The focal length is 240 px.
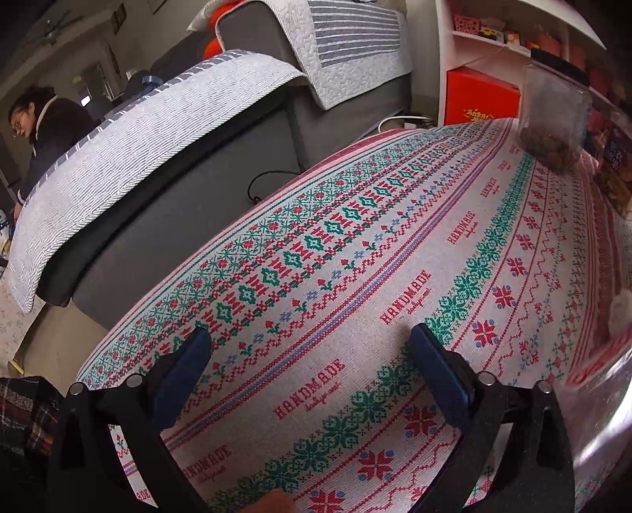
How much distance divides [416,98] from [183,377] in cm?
124.6

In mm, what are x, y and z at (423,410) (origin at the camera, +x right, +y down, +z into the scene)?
(51, 69, 87)

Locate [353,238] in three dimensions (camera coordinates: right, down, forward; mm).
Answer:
(27, -15, 156)

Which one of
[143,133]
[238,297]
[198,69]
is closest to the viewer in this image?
[238,297]

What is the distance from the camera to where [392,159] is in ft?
0.686

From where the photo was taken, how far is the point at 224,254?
6.38 inches

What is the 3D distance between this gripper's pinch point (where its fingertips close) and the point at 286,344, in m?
0.018

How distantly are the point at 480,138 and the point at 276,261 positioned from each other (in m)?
0.328

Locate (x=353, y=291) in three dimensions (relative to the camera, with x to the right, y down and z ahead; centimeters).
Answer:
(2.3, 1.7, 13.2)

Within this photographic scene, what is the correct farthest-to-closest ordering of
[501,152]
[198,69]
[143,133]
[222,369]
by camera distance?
[198,69], [143,133], [501,152], [222,369]

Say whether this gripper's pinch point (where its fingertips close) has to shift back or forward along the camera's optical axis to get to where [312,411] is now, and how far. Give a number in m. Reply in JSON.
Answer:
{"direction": "back", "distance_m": 0.034}

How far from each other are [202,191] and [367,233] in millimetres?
324

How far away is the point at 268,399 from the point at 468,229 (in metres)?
0.164

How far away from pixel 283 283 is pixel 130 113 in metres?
0.336

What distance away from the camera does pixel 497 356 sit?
9.1cm

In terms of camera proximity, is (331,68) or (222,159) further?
(331,68)

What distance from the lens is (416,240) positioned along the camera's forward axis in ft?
0.479

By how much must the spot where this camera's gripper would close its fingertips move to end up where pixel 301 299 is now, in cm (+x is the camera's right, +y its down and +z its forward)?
(-0.5, -1.3, 0.4)

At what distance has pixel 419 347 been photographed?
0.313ft

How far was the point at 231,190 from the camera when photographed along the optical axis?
42.4 centimetres

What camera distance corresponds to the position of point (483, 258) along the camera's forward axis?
128 millimetres

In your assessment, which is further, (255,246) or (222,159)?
(222,159)

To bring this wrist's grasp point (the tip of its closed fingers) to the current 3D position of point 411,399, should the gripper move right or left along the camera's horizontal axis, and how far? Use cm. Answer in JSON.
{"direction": "right", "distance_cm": 4.6}

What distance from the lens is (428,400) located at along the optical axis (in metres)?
0.089

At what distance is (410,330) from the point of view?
113 mm

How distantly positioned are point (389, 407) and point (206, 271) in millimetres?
139

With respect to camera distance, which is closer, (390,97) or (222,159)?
(222,159)
